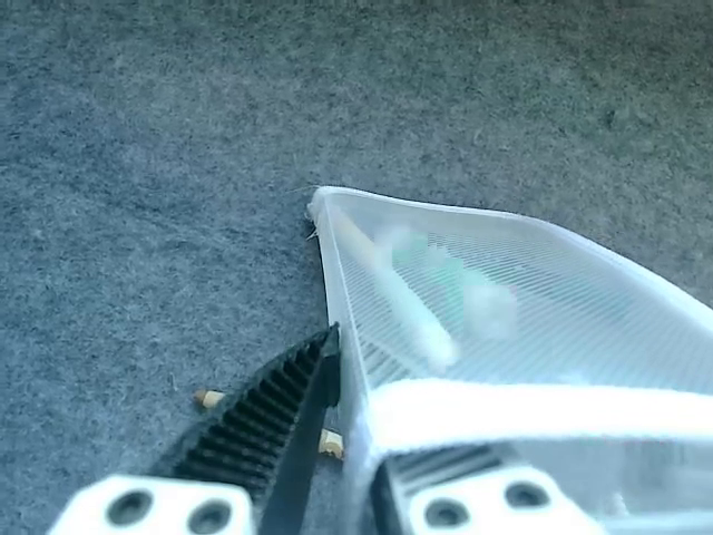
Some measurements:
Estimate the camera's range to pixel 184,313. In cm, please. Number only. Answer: 25.8
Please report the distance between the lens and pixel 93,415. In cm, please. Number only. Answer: 24.1
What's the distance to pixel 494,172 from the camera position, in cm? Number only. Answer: 30.3
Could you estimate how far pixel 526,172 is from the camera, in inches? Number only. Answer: 12.0
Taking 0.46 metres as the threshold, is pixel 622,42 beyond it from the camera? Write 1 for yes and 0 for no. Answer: 0
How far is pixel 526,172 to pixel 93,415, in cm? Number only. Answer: 26.9
